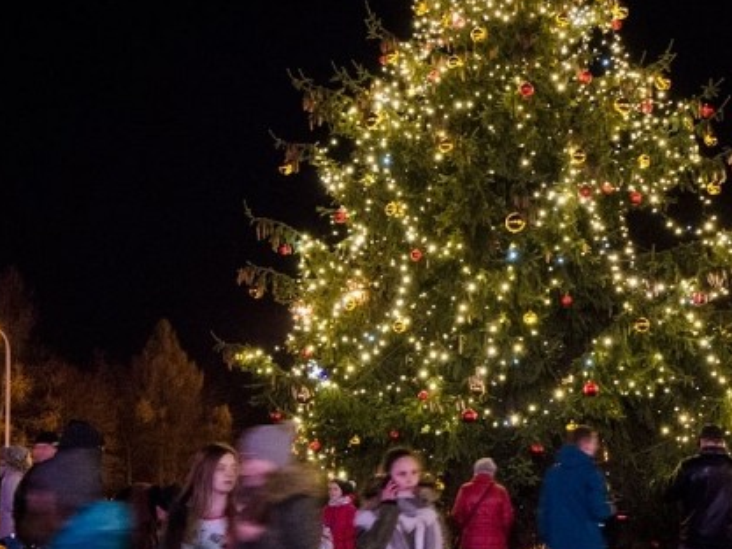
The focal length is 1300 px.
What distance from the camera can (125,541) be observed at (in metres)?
5.09

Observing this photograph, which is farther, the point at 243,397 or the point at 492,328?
the point at 243,397

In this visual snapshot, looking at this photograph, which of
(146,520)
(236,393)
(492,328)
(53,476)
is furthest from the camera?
(236,393)

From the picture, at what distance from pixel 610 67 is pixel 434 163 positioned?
3.03 meters

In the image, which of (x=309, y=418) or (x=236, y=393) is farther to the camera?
(x=236, y=393)

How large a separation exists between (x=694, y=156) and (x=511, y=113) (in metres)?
2.79

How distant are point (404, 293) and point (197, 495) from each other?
10.8m

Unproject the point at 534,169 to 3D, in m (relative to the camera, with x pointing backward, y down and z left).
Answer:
(-17.68, -1.44, -2.30)

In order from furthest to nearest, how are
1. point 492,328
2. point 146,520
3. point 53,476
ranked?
point 492,328 → point 146,520 → point 53,476

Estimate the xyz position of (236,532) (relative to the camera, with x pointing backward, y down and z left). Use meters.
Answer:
(-6.29, 1.24, 0.62)

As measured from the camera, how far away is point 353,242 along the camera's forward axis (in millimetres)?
18532

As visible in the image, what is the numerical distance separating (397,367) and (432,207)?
2.24 m

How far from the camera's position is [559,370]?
17.5 m

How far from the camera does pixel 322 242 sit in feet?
62.7

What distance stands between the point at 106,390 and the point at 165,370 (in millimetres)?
3173

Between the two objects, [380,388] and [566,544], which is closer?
[566,544]

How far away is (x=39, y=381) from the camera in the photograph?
197ft

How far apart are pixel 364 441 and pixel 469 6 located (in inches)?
246

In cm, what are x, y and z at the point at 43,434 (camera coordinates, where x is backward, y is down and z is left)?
(-1256, 151, 304)

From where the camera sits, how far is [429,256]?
17.5 m

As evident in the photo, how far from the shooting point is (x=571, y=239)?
55.7 feet

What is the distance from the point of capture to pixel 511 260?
56.0 feet

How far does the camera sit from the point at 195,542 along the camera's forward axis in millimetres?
7152
